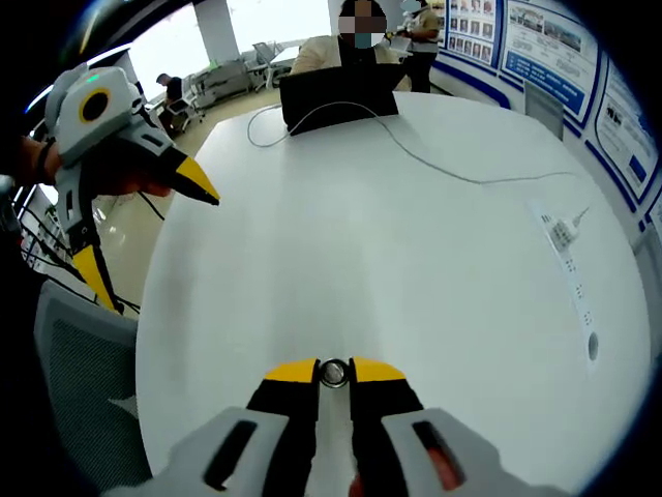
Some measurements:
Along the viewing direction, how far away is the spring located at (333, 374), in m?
Its depth is about 0.100 m.
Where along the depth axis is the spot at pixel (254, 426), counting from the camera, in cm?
I'd estimate 4.7 cm.
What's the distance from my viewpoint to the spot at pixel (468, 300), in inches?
6.8 in from the camera.
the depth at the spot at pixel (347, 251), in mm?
The camera is 211 mm from the spot at pixel (347, 251).
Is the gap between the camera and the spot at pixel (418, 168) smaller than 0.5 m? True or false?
True.
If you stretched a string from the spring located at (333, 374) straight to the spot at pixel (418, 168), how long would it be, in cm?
roughly 27.4 cm
